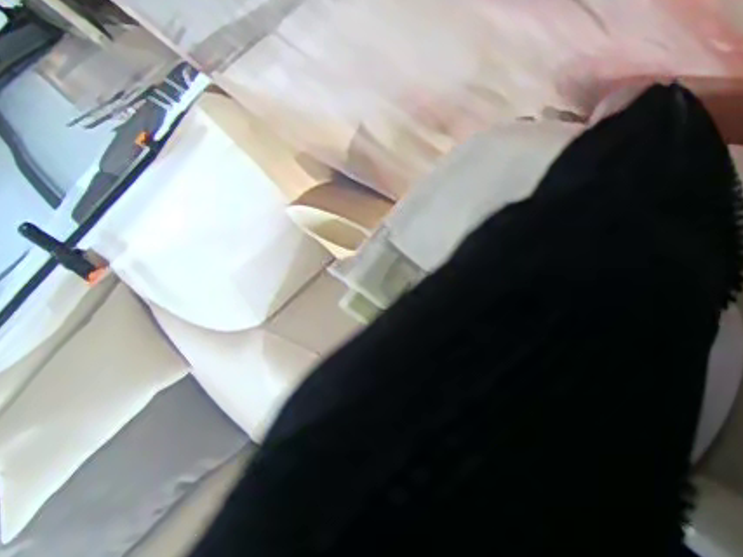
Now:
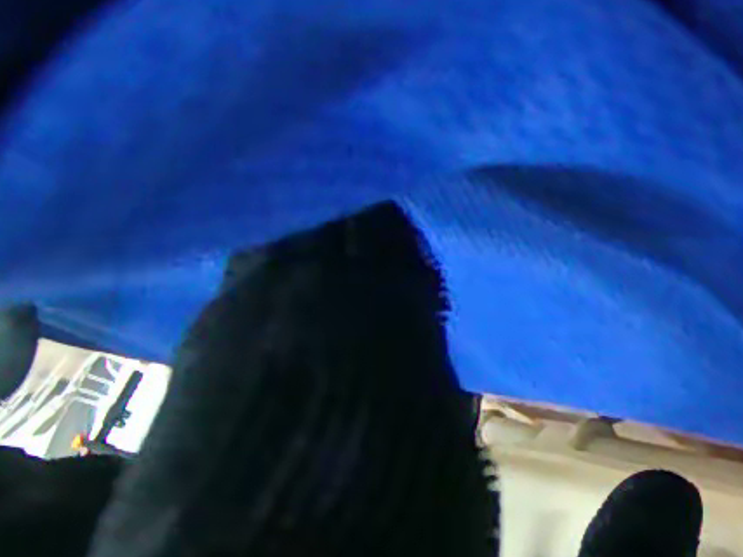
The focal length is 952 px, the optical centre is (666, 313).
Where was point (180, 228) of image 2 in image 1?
moved
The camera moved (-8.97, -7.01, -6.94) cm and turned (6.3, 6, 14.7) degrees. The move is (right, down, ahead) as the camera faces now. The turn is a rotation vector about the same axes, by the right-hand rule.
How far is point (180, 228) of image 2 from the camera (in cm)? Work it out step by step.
In image 1: it moved, so can't triangulate
Estimated depth ≈ 6.5 cm
